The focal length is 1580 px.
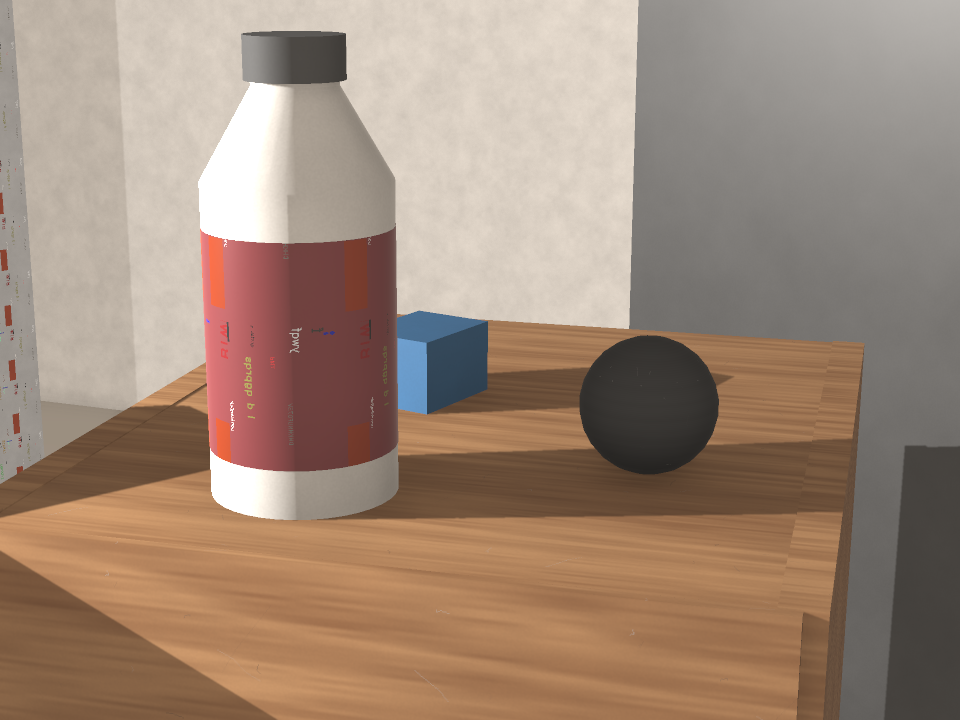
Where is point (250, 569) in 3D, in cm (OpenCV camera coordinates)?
(-6.3, 5.8, 43.5)

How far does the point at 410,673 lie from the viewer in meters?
0.430

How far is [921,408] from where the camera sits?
870mm

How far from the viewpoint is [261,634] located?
0.439m

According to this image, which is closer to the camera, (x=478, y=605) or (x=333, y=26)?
(x=478, y=605)

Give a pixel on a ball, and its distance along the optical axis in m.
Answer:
[649,404], 0.479 m

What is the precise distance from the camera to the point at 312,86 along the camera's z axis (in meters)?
0.447

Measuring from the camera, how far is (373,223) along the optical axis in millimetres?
452

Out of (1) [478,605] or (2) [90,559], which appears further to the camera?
(2) [90,559]

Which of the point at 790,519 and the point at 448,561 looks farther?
the point at 790,519

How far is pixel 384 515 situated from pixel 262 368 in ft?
0.187

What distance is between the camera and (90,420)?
4239 mm

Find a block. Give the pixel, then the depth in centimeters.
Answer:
[440, 360], 56.8 centimeters

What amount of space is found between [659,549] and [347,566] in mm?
87

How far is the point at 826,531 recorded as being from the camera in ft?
1.488

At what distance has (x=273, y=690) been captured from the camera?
0.443m

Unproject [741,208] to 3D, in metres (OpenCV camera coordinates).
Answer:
(0.153, -0.089, 0.927)

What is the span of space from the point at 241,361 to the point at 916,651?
572 millimetres

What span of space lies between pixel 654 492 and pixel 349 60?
3466 millimetres
